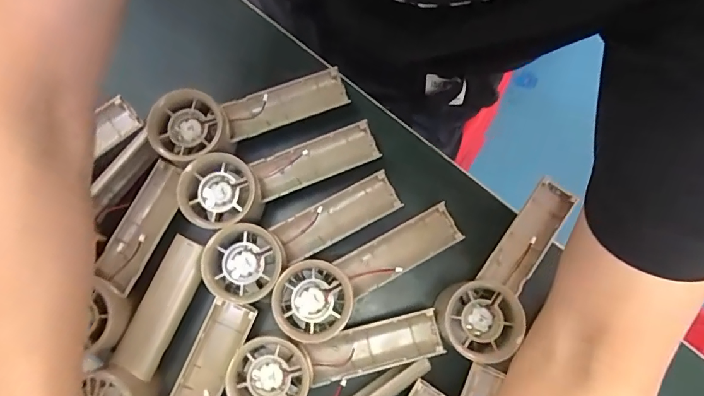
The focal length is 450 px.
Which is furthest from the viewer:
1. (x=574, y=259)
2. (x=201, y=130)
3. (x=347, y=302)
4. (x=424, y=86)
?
(x=424, y=86)

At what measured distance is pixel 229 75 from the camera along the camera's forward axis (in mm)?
553

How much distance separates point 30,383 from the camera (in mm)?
229

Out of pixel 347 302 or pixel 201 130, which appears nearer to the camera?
pixel 347 302

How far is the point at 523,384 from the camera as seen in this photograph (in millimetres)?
245

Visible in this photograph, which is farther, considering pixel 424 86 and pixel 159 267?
pixel 424 86

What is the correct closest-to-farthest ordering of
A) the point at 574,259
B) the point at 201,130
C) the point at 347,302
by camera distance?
the point at 574,259 → the point at 347,302 → the point at 201,130

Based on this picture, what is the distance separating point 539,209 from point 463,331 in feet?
0.39

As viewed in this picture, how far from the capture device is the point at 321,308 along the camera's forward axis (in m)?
0.33

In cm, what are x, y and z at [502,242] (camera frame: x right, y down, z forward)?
(11.9, 3.5, 35.3)

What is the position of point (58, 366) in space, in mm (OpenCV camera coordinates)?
(-159, 92, 242)

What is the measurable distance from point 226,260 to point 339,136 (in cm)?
13.5

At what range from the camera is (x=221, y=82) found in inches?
21.66

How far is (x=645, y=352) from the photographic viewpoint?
21.1 centimetres

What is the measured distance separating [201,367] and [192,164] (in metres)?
0.15

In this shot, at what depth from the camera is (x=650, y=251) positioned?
0.20m

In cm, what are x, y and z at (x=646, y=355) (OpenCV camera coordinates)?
(14.0, 7.4, 21.1)

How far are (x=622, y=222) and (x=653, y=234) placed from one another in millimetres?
12

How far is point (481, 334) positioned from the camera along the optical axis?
327 millimetres

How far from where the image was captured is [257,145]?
1.296 feet

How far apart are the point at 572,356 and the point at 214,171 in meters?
0.27

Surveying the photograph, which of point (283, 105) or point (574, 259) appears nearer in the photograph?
point (574, 259)

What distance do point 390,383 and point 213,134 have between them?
23.6cm
